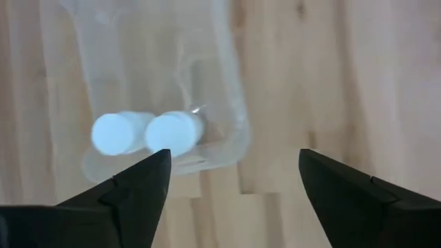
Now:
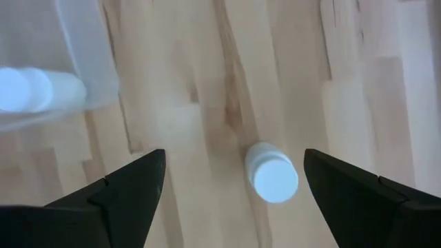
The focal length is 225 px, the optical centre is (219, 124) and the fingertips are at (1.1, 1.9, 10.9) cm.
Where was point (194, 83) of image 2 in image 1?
[313, 129]
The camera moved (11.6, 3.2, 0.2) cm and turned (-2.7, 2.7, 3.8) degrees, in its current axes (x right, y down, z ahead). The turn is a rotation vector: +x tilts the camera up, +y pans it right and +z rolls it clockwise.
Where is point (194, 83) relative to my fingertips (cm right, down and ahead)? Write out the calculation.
Same point in image 1: (313, 129)
Lens distortion: small
Without the rotation = (313, 129) rotated by (2.7, -2.7, -3.8) degrees = (301, 113)
Shift in x = 301 - 194 = 107 px
Pixels from centre = 301 - 219 = 82 px
Depth = (focal length * move right - pixels from centre * move ahead) / shift = (225 * 11.6 - 82 * 0.2) / 107 = (2610 - 16.4) / 107 = 2593.6 / 107 = 24.2 cm
Right of the camera = (x - centre x) * depth / focal length = (194 - 219) * 24.2 / 225 = -2.7 cm
Down from the camera = (y - centre y) * depth / focal length = (83 - 124) * 24.2 / 225 = -4.4 cm
From the fingertips = (right, down, depth) - fingertips = (-2.7, -4.4, 24.2) - (1.1, 1.9, 10.9) = (-3.8, -6.3, 13.3) cm
Would closing now pinch that exact spot? no
